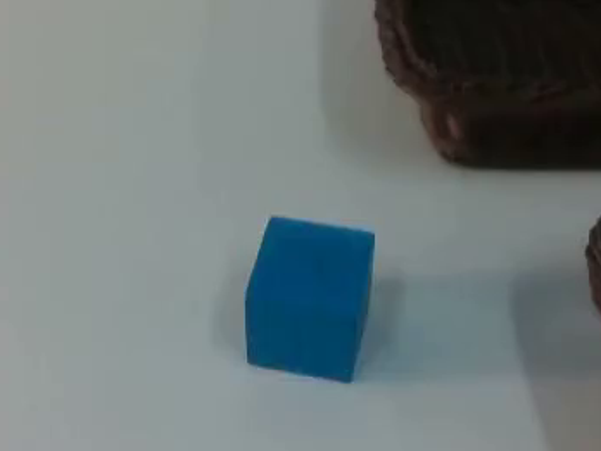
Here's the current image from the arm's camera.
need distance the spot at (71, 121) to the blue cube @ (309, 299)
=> About 21.6 cm.
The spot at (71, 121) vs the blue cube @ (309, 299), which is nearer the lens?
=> The blue cube @ (309, 299).
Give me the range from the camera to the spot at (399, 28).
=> About 53.4 cm.
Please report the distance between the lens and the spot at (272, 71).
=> About 62.5 cm.
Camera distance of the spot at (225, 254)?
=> About 52.6 cm.
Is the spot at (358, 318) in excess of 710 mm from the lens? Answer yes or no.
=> No.
